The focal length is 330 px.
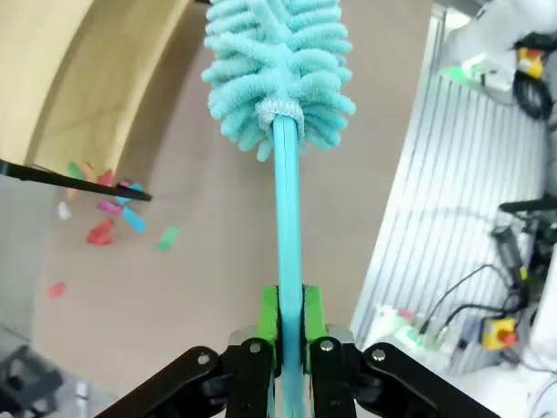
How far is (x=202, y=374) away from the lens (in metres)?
0.09

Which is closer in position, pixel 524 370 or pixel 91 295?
pixel 91 295

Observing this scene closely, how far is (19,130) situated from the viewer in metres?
0.20

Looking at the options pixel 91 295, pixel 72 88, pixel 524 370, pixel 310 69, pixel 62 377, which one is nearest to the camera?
pixel 310 69

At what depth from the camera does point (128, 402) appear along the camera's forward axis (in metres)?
0.08

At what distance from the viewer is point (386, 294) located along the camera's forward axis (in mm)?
693

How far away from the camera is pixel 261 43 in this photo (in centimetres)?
12.6

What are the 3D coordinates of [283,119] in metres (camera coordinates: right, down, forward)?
(0.002, -0.034, 0.122)

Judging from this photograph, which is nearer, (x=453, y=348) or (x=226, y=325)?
(x=226, y=325)

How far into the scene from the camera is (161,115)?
55.0 cm

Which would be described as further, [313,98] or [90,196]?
[90,196]

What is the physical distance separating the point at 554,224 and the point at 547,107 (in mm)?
363

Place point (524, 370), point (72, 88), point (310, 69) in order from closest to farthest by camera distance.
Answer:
point (310, 69), point (72, 88), point (524, 370)

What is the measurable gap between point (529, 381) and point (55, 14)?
109.4 centimetres

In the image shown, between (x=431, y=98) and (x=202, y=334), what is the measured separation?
0.72 m

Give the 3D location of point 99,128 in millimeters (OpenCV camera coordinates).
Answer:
(-236, -107, 386)

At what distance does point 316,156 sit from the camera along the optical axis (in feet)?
1.83

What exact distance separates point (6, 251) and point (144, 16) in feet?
5.89

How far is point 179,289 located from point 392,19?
0.66 m

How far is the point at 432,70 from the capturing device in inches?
28.33

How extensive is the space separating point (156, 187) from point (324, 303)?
1.154 feet

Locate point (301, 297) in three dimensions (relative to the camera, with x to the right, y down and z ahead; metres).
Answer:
(0.009, 0.035, 0.128)

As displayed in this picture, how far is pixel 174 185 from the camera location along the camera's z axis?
54.7cm
